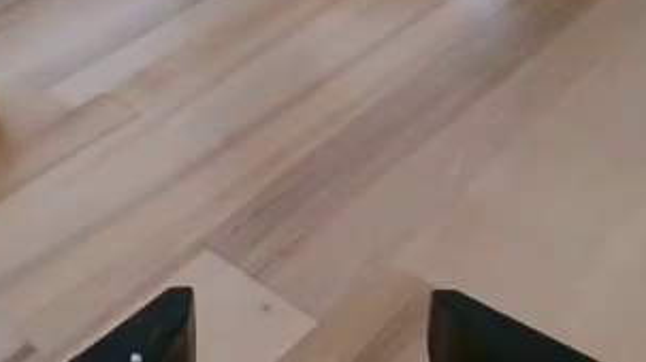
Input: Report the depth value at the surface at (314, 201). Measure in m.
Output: 0.20 metres.
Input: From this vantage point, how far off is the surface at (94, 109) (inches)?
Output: Maybe 10 inches.
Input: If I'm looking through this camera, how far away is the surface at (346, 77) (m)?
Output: The surface at (346, 77) sits about 0.25 metres away.
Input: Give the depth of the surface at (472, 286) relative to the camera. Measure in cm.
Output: Close to 17 centimetres.
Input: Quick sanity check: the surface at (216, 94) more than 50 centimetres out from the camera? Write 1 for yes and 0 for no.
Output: 0
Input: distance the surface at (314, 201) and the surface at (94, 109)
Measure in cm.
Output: Around 10 centimetres.
